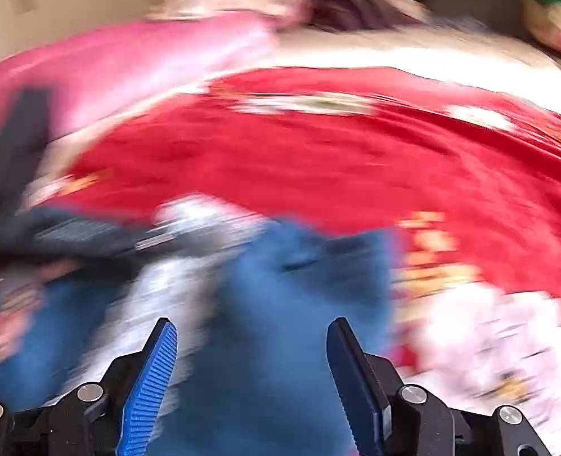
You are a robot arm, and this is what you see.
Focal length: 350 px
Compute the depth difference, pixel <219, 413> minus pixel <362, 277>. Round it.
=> approx. -4 centimetres
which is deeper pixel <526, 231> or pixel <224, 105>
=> pixel <224, 105>
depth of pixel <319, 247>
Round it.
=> approx. 23 centimetres
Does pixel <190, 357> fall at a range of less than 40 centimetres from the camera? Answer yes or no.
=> yes
